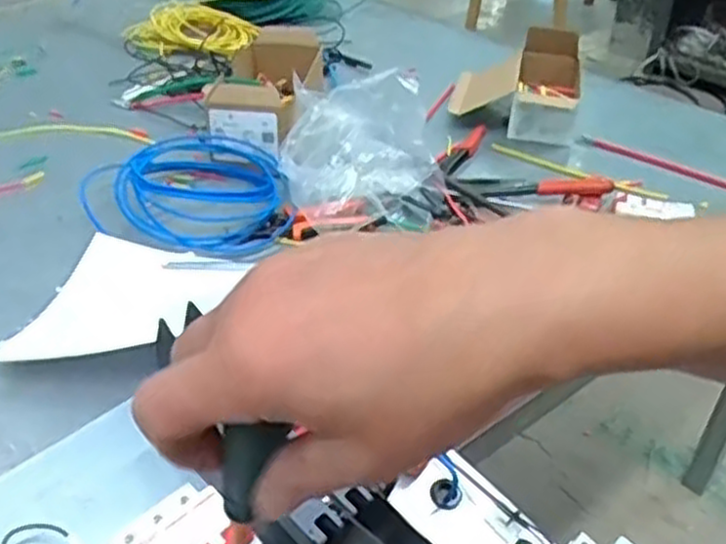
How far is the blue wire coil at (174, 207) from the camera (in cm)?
85.1
